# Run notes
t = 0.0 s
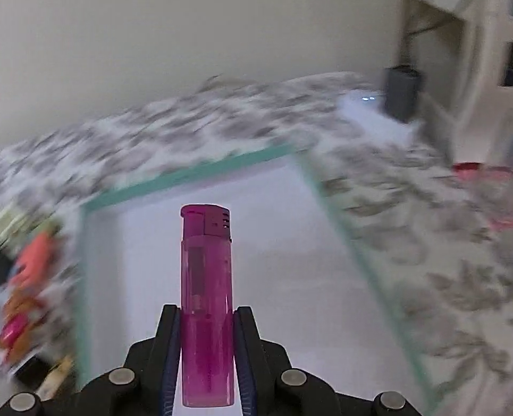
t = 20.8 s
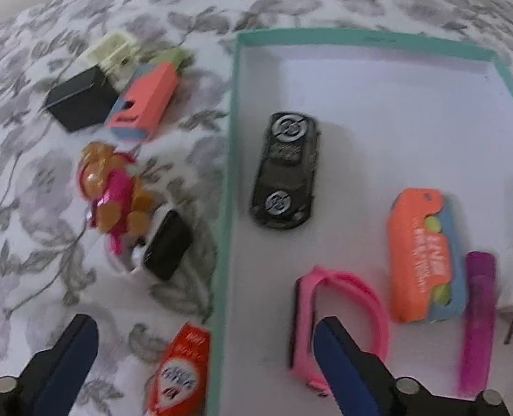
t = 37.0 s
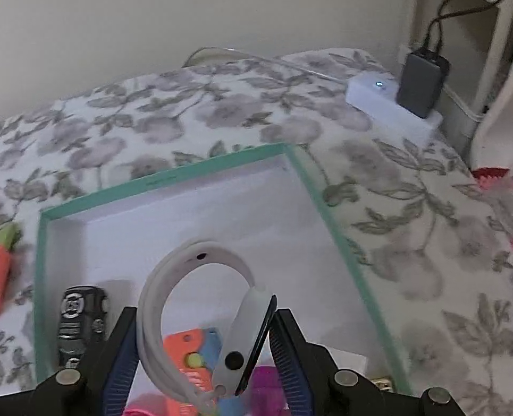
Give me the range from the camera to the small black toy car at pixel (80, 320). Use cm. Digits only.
19.0
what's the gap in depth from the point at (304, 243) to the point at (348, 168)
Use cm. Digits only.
5.5
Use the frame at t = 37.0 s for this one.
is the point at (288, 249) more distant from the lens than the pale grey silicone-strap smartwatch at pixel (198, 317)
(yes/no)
yes
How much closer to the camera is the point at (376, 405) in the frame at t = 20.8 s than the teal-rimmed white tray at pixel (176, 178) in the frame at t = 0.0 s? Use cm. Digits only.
27.4
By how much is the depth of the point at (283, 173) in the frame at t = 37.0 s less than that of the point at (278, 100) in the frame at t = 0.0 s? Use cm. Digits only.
18.6
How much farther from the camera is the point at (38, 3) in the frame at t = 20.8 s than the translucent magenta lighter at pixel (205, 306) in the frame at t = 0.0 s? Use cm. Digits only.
31.6
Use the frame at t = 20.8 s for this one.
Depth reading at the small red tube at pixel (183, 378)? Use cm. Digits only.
13.9
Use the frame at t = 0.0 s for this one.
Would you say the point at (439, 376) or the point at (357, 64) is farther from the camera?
point at (357, 64)
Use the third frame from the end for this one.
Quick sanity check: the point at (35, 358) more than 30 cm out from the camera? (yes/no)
no
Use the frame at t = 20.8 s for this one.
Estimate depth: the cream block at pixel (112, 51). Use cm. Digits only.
25.3
